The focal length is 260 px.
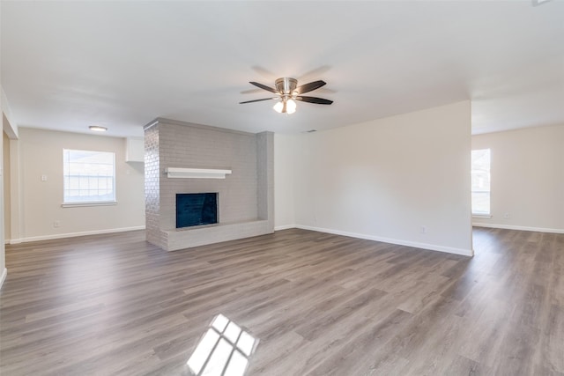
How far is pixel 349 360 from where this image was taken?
1.77 metres

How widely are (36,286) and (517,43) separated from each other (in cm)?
564

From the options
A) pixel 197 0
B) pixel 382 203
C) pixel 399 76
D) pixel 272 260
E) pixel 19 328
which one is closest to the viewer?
pixel 197 0

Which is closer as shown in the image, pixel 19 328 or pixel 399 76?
pixel 19 328

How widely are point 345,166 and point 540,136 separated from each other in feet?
14.9

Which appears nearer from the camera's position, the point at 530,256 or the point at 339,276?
the point at 339,276

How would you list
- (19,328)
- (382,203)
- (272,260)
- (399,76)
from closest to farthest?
(19,328) → (399,76) → (272,260) → (382,203)

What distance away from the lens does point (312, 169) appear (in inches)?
261

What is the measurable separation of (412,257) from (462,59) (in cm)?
283

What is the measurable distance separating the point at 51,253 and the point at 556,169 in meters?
10.3

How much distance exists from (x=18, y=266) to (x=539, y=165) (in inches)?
399

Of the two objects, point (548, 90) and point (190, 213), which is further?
point (190, 213)

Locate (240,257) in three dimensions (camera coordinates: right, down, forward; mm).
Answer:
(-681, 1133, 4258)

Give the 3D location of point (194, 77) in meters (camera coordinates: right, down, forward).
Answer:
(-1.03, -1.31, 3.08)

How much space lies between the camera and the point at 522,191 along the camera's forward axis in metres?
6.24

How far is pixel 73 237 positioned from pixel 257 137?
4793 mm

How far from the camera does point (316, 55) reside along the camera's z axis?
2578 mm

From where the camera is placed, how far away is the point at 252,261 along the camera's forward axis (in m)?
4.05

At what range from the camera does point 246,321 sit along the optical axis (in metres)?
2.28

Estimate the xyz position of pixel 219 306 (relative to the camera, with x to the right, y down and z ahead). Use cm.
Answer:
(-61, 116, 256)

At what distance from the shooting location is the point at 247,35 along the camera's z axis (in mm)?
2232

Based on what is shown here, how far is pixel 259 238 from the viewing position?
5.77m

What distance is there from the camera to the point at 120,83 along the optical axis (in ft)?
10.6
